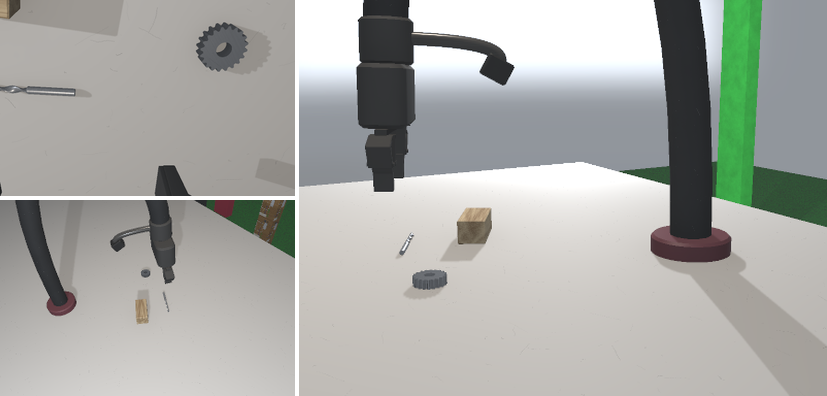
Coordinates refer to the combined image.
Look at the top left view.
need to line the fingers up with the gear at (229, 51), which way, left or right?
right
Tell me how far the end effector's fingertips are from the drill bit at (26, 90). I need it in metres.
0.090 m
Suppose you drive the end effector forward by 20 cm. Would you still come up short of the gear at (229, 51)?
no
